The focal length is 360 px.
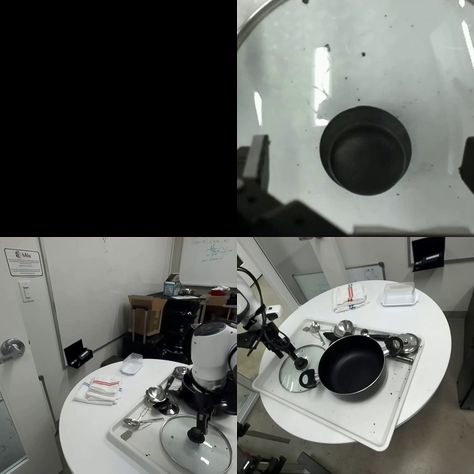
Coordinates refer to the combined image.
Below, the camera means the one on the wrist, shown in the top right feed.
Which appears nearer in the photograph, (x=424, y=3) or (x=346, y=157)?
(x=346, y=157)

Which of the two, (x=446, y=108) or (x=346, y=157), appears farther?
(x=446, y=108)

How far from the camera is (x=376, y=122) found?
23.8 cm

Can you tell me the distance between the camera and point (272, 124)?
0.913 feet

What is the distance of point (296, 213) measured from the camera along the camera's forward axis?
0.309ft

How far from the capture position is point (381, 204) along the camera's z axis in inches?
11.49

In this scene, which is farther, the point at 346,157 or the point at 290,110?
the point at 290,110

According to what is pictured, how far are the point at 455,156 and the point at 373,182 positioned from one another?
7.9 centimetres

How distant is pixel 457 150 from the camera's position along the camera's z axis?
281mm

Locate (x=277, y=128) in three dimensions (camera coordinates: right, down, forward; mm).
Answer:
(-62, 8, 279)

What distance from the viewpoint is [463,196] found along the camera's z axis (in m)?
0.29

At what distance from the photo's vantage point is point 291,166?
0.937 ft

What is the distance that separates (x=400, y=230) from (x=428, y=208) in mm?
28

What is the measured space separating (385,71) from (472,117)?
0.07 metres

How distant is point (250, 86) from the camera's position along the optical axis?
27.2cm

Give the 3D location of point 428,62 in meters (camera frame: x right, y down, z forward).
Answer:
(0.052, -0.040, 0.267)

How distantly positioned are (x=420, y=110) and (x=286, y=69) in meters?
0.10
